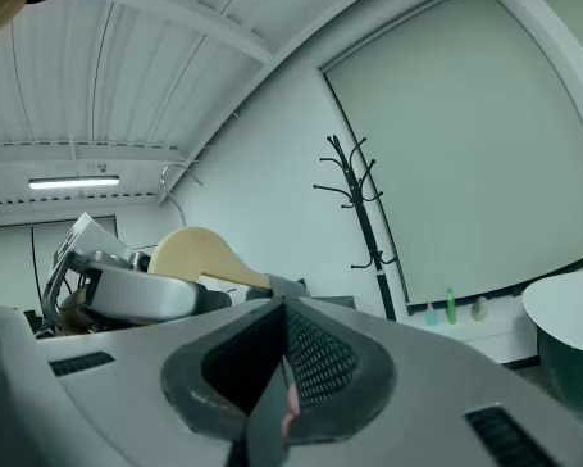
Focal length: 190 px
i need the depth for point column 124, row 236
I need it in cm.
317.8 cm.

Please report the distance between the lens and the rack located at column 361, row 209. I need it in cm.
94.8 cm.

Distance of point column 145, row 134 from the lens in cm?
175.3 cm.

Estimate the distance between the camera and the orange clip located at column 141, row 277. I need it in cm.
The camera can't see the orange clip from here.

